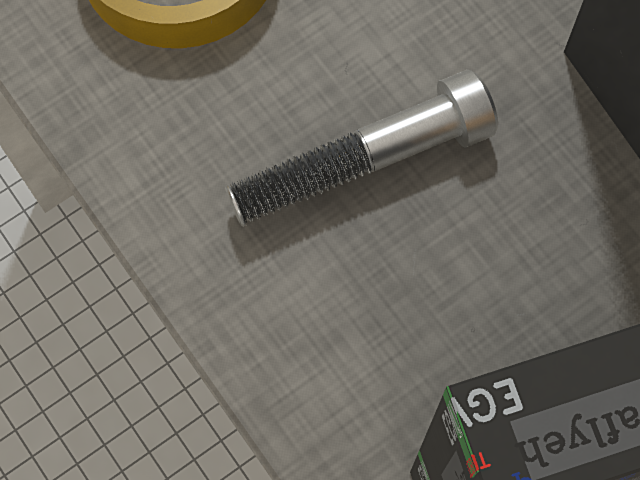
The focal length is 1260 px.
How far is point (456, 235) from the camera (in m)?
0.545
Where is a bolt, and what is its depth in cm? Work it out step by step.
Position in the image: (372, 147)
Opposite edges: (232, 207), (491, 98)
Size in the image = sqrt((491 - 232)^2 + (207 - 98)^2) = 281 px
True size ≈ 11.8 cm
Distance from the camera = focal length * true size / size in the image = 1260 * 11.8 / 281 = 52.9 cm
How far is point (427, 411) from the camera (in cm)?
52.1
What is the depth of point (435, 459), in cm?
41.7
